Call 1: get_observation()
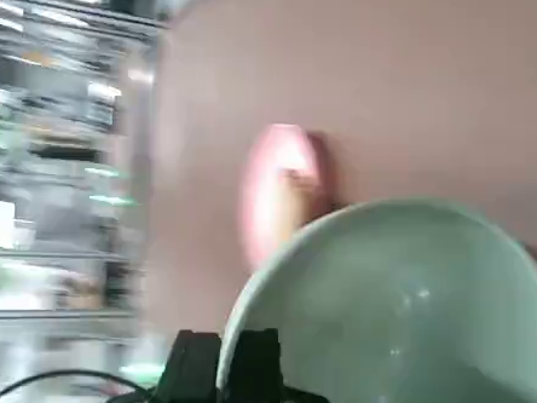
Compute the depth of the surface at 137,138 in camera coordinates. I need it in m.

2.4

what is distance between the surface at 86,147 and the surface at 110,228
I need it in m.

0.8

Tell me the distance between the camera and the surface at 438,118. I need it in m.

0.4

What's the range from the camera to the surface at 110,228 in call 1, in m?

3.8

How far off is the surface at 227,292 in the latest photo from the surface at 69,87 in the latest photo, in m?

3.9

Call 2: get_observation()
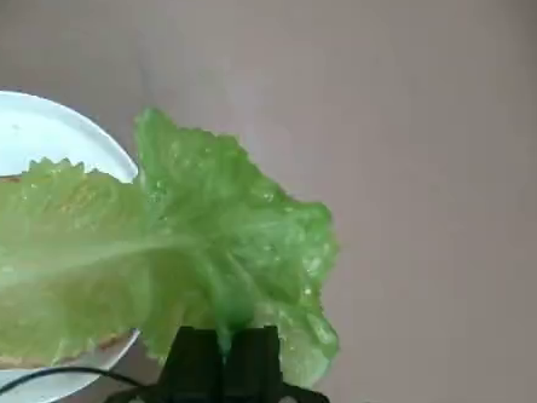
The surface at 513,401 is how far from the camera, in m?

0.3

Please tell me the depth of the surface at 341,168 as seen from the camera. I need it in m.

0.3

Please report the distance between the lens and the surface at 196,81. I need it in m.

0.3

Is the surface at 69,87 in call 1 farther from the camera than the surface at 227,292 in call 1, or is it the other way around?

surface at 69,87 in call 1

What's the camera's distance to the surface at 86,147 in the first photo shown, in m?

4.1

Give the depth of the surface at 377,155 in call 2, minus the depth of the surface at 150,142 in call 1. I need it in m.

-1.6

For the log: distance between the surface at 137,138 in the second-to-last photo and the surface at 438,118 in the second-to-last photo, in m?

2.2

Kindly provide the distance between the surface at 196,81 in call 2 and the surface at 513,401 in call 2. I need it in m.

0.3

